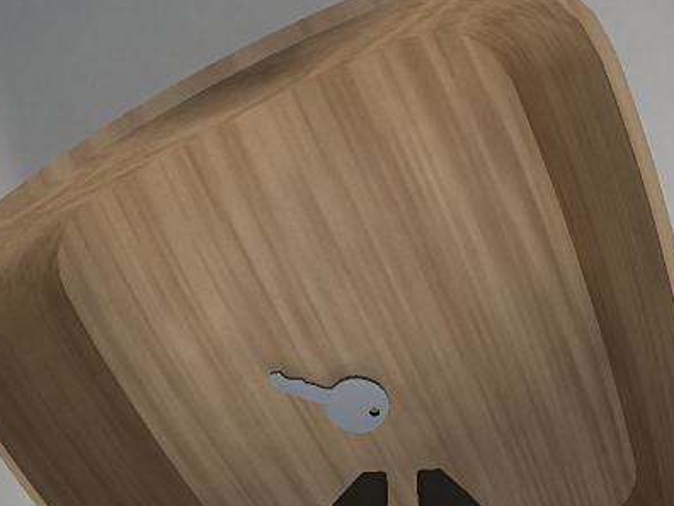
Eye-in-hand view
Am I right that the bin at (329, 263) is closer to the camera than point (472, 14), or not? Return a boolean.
false
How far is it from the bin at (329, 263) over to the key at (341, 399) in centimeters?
5.1 centimetres
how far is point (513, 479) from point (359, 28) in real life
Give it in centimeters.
18.4 centimetres
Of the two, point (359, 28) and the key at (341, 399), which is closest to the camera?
point (359, 28)
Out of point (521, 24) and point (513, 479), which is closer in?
point (521, 24)
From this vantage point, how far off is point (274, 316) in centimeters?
19.2 centimetres
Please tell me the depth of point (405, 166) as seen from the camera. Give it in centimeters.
17.9 centimetres
